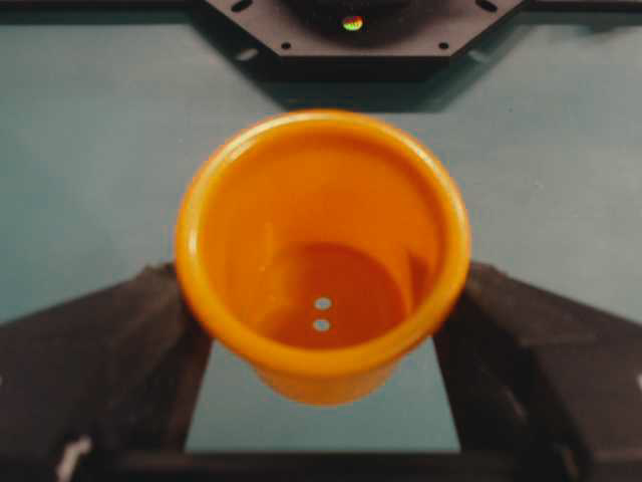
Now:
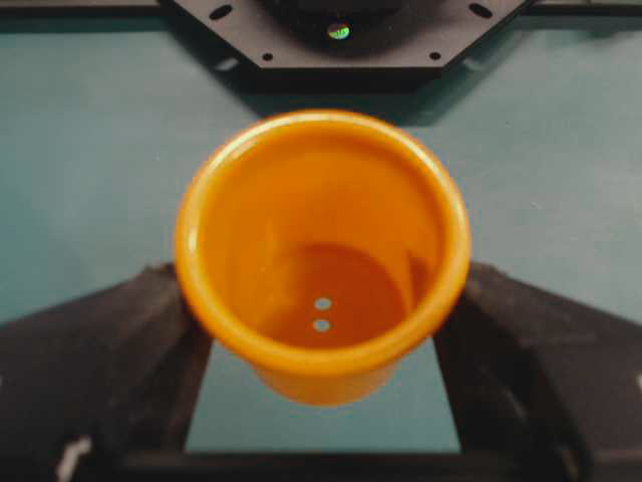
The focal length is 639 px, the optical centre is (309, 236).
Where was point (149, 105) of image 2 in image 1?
[175, 92]
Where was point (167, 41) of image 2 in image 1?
[191, 33]
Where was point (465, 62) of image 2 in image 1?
[472, 54]
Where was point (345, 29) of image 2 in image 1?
[359, 21]
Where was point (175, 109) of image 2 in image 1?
[198, 96]
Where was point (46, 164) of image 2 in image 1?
[79, 144]
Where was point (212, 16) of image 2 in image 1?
[233, 8]
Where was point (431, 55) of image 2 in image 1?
[440, 45]
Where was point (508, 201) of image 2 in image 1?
[510, 180]
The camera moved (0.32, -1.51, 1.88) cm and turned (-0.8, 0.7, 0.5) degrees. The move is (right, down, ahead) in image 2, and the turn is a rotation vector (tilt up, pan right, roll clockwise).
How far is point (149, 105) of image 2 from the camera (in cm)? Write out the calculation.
In image 1: (175, 92)
Lens distortion: small
Corrected for the turn = (175, 92) rotated by (0.8, -0.7, -0.5) degrees = (165, 83)
Disparity in y = 83 - 105 = -22 px
Pixels from centre = 83 - 236 = -153 px
Depth = (focal length · move down - pixels from centre · move ahead) / disparity = (639 · (-1.51) - (-153) · 1.88) / (-22) = (-964.89 - (-287.64)) / (-22) = -677.25 / (-22) = 30.8 cm
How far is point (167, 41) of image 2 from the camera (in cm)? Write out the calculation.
In image 1: (191, 33)
Lens distortion: small
Corrected for the turn = (191, 33) rotated by (0.8, -0.7, -0.5) degrees = (181, 24)
Disparity in y = 24 - 41 = -17 px
Pixels from centre = 24 - 236 = -212 px
Depth = (focal length · move down - pixels from centre · move ahead) / disparity = (639 · (-1.51) - (-212) · 1.88) / (-17) = (-964.89 - (-398.56)) / (-17) = -566.33 / (-17) = 33.3 cm
